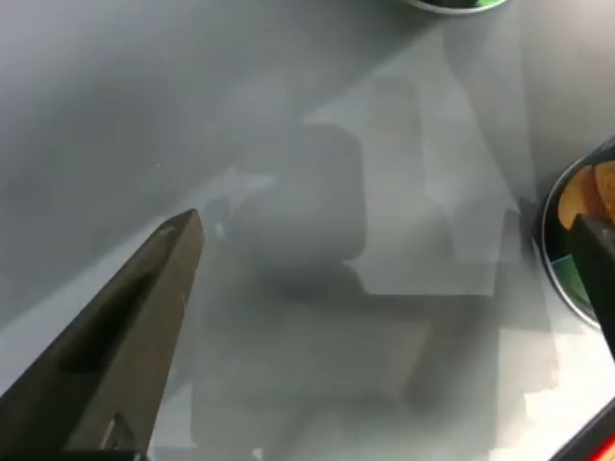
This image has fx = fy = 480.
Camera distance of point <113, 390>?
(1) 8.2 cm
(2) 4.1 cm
(1) 8.2 cm
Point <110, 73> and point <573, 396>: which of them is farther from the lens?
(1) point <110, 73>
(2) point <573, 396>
(1) point <110, 73>
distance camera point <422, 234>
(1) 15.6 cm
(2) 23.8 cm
(1) 15.6 cm
